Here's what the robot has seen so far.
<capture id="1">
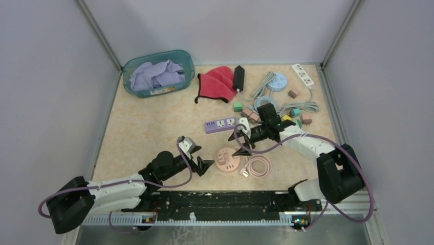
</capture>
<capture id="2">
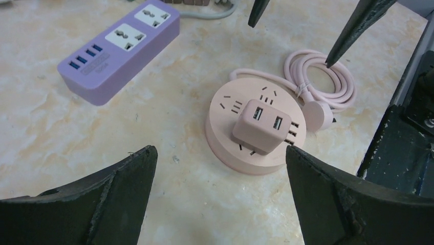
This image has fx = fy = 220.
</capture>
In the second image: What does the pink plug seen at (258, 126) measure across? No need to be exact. 4 cm
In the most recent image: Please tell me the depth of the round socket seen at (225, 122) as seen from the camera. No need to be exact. 23 cm
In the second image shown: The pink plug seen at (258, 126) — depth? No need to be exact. 18 cm
